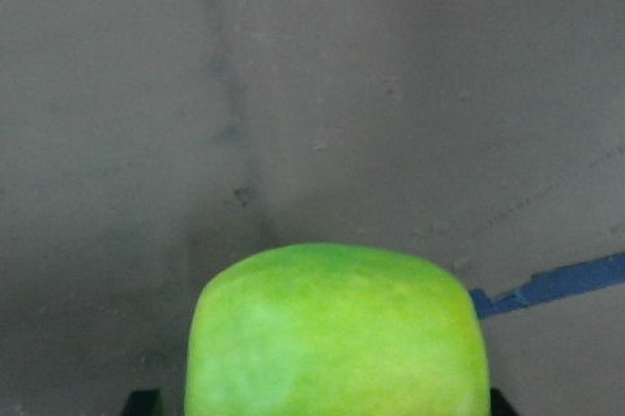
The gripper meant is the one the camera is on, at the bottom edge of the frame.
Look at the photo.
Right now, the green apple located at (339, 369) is 0.041 m from the gripper tips.
